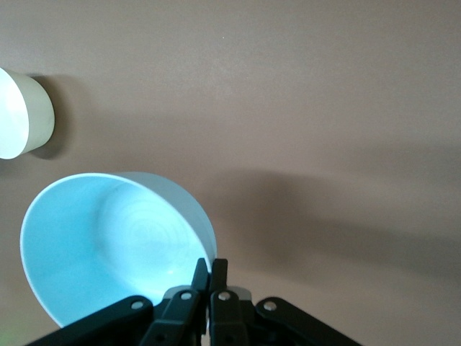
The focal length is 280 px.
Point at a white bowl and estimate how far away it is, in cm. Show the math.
Location: (21, 114)
Endpoints: (27, 76), (27, 151)
Size in the image = 151 − 76 = 75 px
Actual size ≈ 9.8 cm
Distance = focal length × actual size ÷ size in the image = 280 × 9.8 ÷ 75 = 36.6 cm
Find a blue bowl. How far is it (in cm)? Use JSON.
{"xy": [109, 246], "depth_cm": 19.6}
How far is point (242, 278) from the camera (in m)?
0.34
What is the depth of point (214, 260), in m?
0.15
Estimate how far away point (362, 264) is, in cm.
28.4
